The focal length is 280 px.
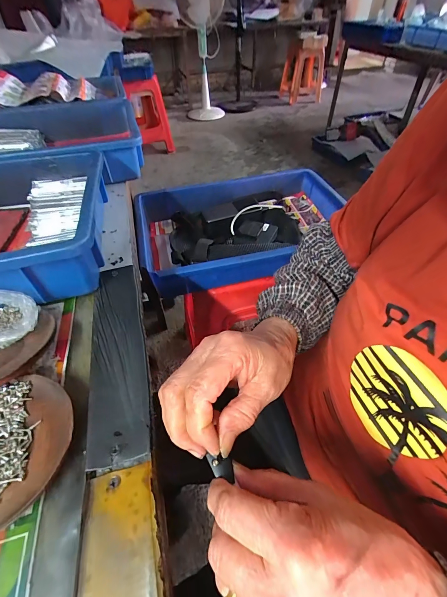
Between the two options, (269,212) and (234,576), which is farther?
(269,212)

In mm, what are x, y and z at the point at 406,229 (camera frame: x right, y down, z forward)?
(136, -51, 210)

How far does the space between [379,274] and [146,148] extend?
2.69 meters

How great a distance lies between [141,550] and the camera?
0.18m

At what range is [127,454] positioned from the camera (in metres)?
0.22

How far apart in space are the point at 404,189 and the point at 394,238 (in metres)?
0.04

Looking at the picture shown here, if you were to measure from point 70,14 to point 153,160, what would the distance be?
94.5 centimetres

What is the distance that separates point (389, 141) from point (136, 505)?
2682 mm

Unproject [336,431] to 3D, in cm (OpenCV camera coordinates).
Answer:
(10.8, 12.8, 27.1)

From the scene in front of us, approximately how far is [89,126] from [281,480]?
858mm

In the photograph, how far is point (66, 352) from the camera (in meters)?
0.29

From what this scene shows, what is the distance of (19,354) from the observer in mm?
267

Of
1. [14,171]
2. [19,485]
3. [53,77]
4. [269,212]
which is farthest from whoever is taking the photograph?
[53,77]

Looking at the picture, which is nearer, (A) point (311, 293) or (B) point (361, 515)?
(B) point (361, 515)

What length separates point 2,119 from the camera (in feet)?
2.16

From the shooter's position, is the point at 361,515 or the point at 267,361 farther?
the point at 267,361

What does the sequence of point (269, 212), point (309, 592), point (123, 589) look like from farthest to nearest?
point (269, 212), point (123, 589), point (309, 592)

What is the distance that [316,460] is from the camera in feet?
0.95

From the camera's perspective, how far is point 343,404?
0.852ft

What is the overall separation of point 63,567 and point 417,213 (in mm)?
333

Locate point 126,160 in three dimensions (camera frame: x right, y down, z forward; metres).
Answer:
(-0.177, -0.252, 0.515)

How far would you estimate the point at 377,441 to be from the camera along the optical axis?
22.4 centimetres

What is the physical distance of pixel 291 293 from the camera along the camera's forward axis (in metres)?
0.29
